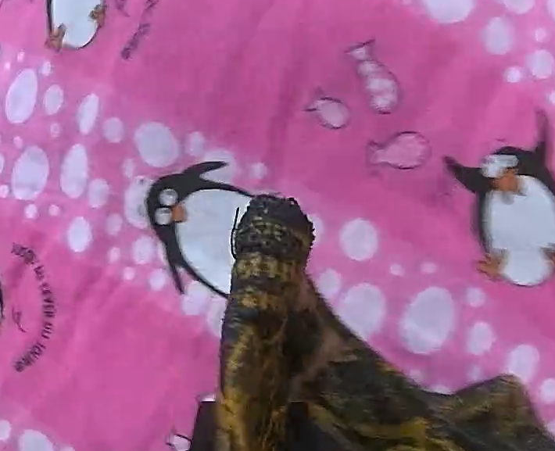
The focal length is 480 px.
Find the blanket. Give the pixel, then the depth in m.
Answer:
(238, 54), 0.158 m

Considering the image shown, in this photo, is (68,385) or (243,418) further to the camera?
(68,385)

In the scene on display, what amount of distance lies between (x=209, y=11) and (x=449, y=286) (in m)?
0.12

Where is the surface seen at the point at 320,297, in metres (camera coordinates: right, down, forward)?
(0.015, 0.025, 0.167)

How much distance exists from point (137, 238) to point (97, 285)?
26 millimetres

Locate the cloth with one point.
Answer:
(265, 304)

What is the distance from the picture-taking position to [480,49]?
0.15 metres

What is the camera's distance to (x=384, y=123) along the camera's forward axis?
155 millimetres

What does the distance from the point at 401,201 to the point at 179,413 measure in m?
0.11

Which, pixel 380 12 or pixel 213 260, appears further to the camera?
pixel 213 260

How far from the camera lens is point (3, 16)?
18.1 centimetres

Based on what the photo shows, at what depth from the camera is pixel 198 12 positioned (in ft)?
0.51

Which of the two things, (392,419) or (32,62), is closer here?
(392,419)

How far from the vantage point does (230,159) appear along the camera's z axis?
0.557 ft

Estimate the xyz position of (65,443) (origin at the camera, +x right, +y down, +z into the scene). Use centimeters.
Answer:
(-8.6, 8.7, 16.8)

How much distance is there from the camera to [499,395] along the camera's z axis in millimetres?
147

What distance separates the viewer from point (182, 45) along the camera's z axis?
0.16 m

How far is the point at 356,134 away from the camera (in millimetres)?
157
